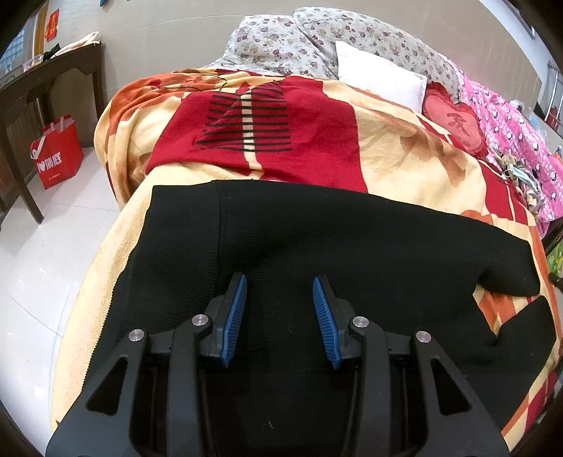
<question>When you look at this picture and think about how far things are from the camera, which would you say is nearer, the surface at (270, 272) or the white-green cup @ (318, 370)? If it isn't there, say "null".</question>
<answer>null</answer>
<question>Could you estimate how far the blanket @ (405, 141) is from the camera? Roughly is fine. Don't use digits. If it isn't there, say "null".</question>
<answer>two hundred twenty-three millimetres</answer>
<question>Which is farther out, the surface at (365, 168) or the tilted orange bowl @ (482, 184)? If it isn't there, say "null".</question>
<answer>null</answer>
